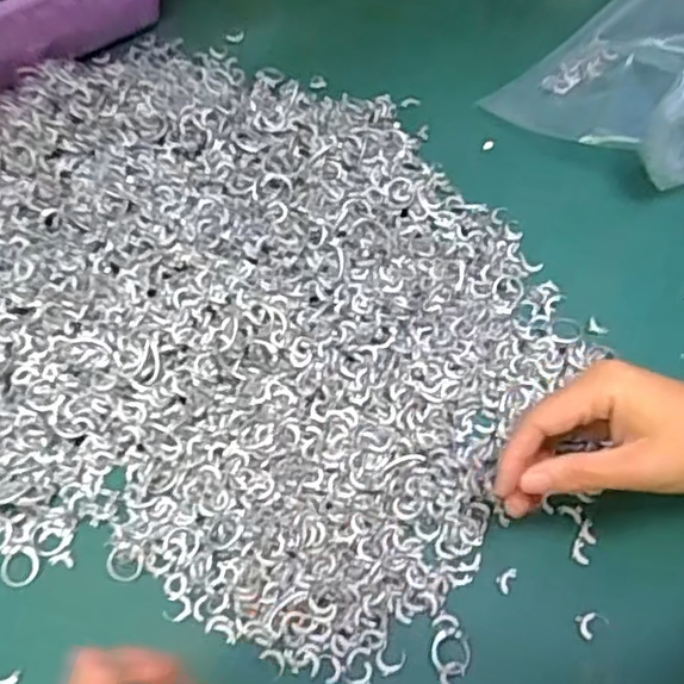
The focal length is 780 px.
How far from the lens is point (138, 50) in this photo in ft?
2.15

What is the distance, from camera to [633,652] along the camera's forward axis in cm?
37.9

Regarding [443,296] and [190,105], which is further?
[190,105]

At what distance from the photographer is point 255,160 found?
54.0 centimetres

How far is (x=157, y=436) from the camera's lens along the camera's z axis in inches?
17.76

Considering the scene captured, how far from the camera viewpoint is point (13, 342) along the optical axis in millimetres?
469

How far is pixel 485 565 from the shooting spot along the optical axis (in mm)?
409

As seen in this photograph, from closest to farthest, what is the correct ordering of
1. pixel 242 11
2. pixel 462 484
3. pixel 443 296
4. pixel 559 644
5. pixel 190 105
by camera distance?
pixel 559 644 → pixel 462 484 → pixel 443 296 → pixel 190 105 → pixel 242 11

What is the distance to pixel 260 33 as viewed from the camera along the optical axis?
2.181ft

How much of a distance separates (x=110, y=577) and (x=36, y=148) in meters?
0.30

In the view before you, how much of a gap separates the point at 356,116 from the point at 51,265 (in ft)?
0.79

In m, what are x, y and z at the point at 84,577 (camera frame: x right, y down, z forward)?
(-0.142, 0.132, 0.419)

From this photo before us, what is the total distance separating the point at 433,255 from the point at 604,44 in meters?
0.25

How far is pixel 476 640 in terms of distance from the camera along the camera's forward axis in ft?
1.28

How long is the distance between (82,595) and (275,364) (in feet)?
0.55

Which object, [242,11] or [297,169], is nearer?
[297,169]

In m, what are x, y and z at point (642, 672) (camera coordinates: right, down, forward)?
(0.153, 0.169, 0.374)

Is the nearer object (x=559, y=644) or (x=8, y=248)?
(x=559, y=644)

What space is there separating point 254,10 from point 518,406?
1.359 ft

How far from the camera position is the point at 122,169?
54.7cm

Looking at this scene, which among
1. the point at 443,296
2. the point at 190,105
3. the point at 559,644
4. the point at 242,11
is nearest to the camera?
the point at 559,644

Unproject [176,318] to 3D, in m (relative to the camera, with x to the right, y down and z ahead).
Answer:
(-0.097, -0.011, 0.467)

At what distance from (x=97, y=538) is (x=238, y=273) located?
17.7cm
